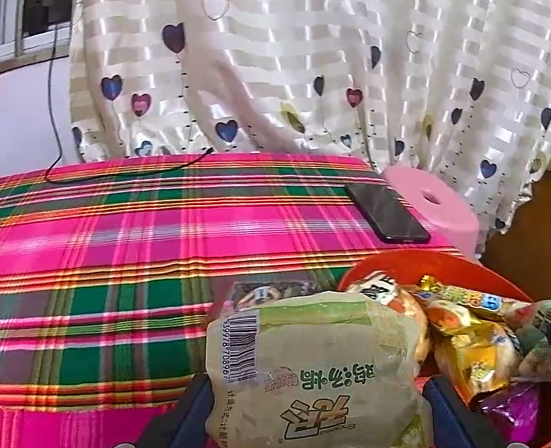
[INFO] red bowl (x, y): x=434, y=264
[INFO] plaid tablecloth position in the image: x=60, y=305
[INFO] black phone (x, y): x=389, y=213
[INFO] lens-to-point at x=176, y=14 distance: 0.58 m
